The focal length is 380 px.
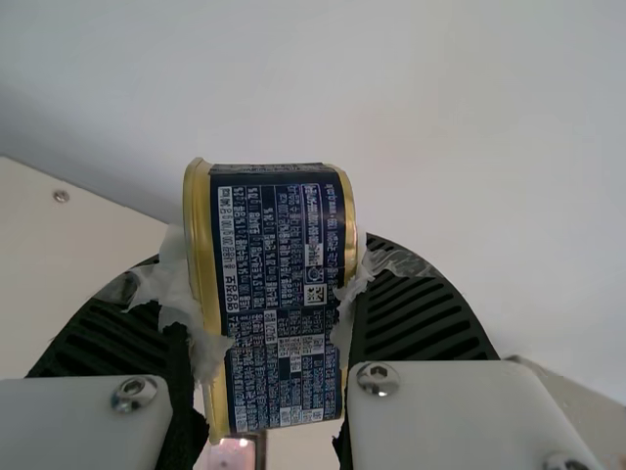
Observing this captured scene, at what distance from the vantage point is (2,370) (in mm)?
276

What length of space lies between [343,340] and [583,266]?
0.675 meters

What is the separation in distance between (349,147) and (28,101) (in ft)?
1.151

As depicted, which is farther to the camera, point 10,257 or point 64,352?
point 10,257

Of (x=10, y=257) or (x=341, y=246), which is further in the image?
(x=10, y=257)

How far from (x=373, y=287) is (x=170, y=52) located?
36.1 centimetres

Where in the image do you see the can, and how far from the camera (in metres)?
(279, 295), 0.105 metres

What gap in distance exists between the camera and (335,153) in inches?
18.19

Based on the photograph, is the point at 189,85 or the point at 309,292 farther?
the point at 189,85

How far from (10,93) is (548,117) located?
57.0 centimetres

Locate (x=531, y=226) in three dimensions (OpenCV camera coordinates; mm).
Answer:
(316, -3, 547)

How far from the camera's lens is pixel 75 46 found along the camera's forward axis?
359 mm

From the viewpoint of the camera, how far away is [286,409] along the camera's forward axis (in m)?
0.115

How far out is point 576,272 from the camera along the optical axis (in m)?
0.636

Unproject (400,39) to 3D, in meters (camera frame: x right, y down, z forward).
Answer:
(0.085, -0.183, 0.368)

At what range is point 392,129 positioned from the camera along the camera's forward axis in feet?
1.448

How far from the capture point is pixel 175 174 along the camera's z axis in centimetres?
48.6

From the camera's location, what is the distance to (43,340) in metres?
0.301
